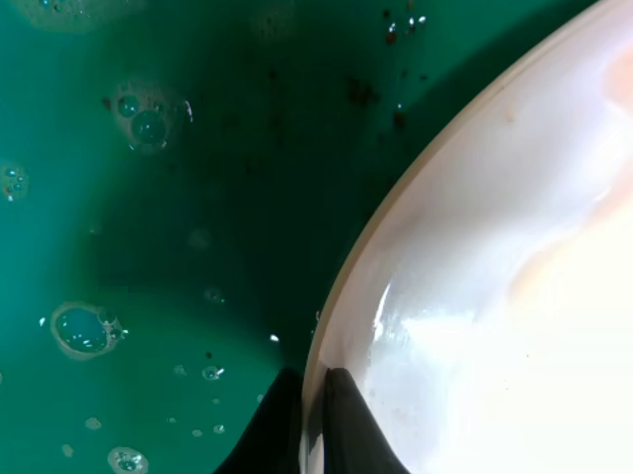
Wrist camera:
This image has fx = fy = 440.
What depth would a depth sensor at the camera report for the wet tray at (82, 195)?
roughly 87 mm
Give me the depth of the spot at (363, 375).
roughly 102 mm
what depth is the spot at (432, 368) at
roughly 103 mm
